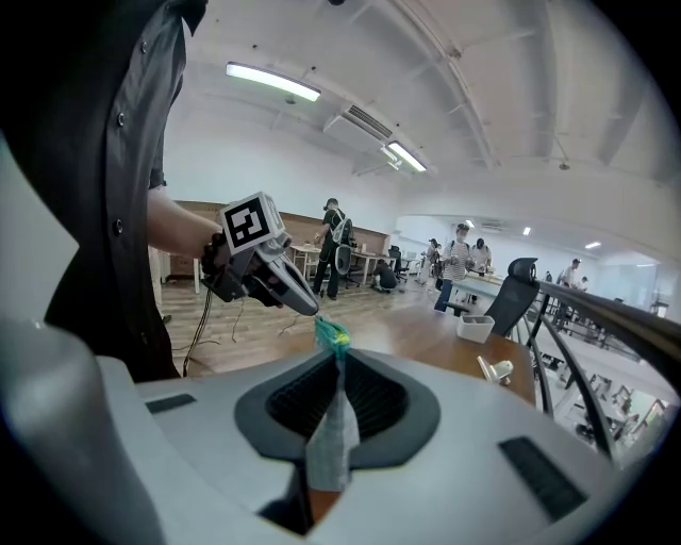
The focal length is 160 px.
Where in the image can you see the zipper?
(332,340)

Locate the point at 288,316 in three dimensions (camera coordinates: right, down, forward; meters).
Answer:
(-0.650, 0.614, 1.925)

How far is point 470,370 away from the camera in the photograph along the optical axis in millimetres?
318

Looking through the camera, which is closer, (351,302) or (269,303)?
(269,303)

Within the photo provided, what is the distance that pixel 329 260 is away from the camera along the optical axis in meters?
2.562

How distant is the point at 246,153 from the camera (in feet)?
7.663

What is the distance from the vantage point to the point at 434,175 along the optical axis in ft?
11.393

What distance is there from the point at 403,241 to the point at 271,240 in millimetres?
5569

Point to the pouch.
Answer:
(330, 435)

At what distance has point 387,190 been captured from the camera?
169.81 inches

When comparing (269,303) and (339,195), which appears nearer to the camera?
(269,303)

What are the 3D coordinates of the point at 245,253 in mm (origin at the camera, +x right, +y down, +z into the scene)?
(-116, -18, 178)

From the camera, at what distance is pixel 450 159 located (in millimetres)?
2844

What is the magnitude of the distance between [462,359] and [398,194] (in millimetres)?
5157

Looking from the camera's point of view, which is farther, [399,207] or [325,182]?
[399,207]

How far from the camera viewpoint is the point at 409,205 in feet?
14.416

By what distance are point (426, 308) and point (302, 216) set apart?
316.1 centimetres

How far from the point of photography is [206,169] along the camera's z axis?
2060mm

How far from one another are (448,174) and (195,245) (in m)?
4.951
